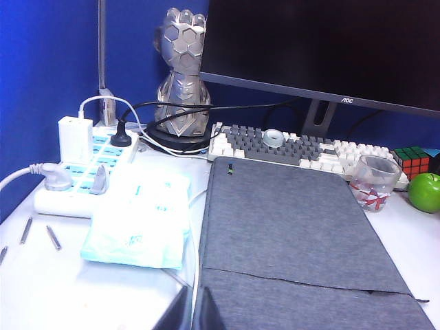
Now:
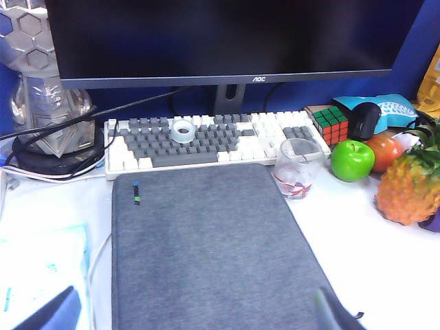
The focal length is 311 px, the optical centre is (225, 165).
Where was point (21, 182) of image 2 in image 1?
[147, 149]
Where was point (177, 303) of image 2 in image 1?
[253, 236]
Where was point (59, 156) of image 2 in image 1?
[178, 135]
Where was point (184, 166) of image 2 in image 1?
[270, 162]
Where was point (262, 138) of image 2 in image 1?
[343, 158]
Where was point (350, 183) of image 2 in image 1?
[427, 214]
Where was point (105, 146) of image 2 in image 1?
[211, 137]
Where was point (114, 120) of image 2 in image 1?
[221, 123]
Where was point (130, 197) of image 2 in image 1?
[225, 169]
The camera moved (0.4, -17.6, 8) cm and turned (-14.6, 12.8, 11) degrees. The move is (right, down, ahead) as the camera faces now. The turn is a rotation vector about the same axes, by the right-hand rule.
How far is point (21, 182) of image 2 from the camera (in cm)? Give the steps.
In image 1: (147, 149)
Lens distortion: small
With the camera's turn undone = (147, 149) rotated by (14.6, -12.8, -11) degrees = (52, 87)
Parallax in y = 87 - 182 = -95 px
Pixels from centre = 87 - 165 = -78 px
Depth = (focal length * move down - pixels from centre * move ahead) / parallax = (311 * (-17.6) - (-78) * 8) / (-95) = (-5473.6 - (-624)) / (-95) = -4849.6 / (-95) = 51.0 cm
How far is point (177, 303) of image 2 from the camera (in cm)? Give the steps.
In image 1: (253, 236)
Lens distortion: small
With the camera's turn undone = (253, 236) rotated by (14.6, -12.8, -11) degrees = (189, 156)
Parallax in y = 156 - 303 = -147 px
Pixels from centre = 156 - 165 = -9 px
Depth = (focal length * move down - pixels from centre * move ahead) / parallax = (311 * (-17.6) - (-9) * 8) / (-147) = (-5473.6 - (-72)) / (-147) = -5401.6 / (-147) = 36.7 cm
